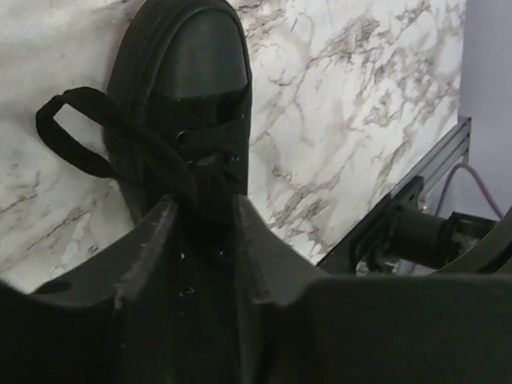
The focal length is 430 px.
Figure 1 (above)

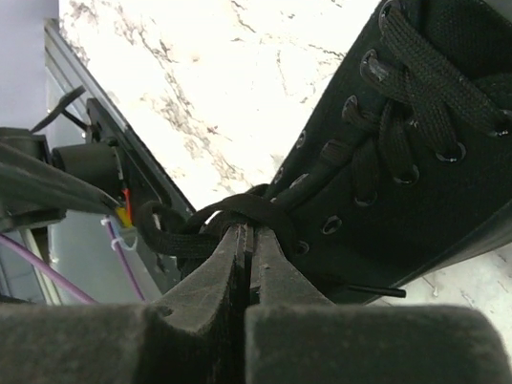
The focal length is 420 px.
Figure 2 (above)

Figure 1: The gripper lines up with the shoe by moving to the left.
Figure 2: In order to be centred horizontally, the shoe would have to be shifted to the left.
